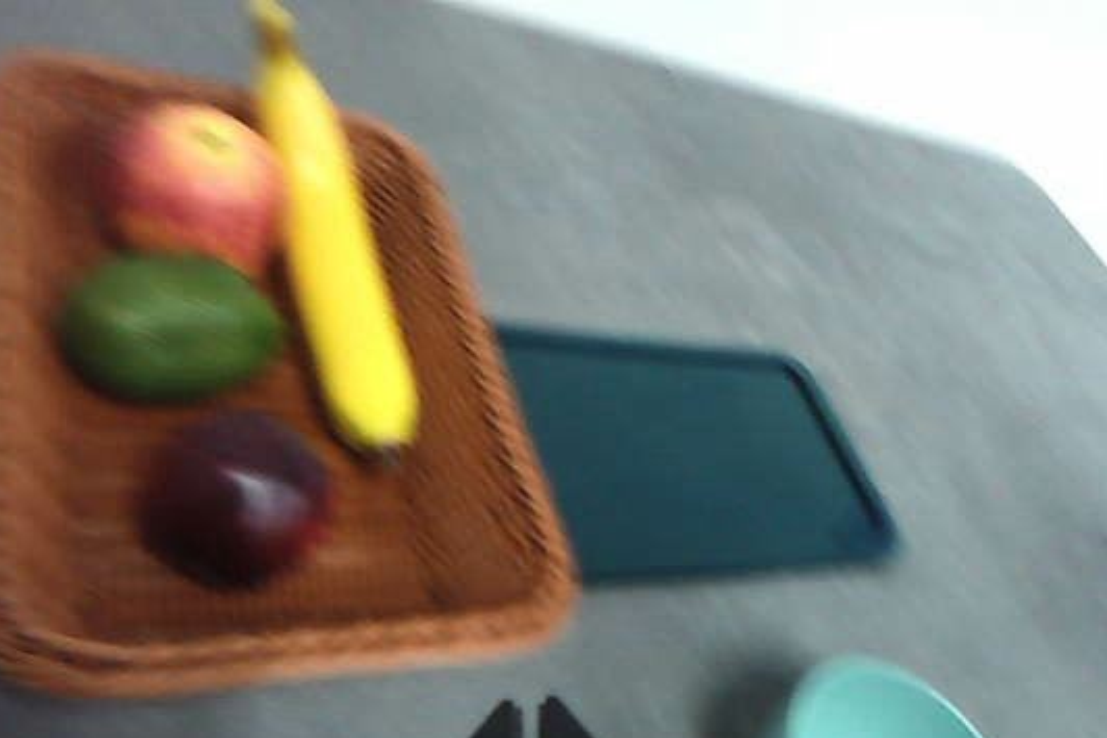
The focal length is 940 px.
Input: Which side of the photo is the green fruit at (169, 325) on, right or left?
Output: left
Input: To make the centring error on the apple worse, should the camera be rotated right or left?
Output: right
